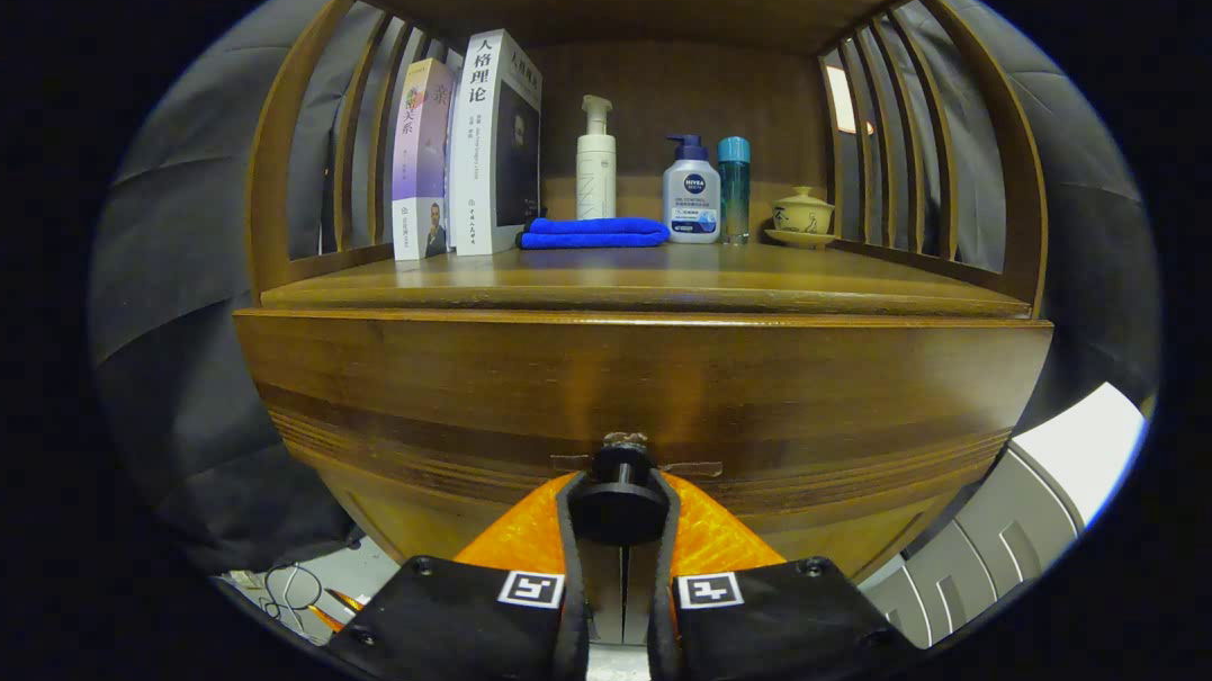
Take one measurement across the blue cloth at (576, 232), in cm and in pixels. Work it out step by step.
Physical size: about 13.0 cm
Opposite edges: (523, 233), (667, 232)
Size in pixels = sqrt((667 - 523)^2 + (233 - 232)^2) = 144 px
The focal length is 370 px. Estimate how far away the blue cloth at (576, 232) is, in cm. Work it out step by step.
Depth = focal length * physical size / size in pixels = 370 * 13.0 / 144 = 33.4 cm
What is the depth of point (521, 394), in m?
0.159
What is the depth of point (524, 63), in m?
0.286
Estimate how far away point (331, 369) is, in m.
0.163
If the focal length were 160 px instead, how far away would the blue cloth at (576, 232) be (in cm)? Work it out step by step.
Depth = focal length * physical size / size in pixels = 160 * 13.0 / 144 = 14.4 cm
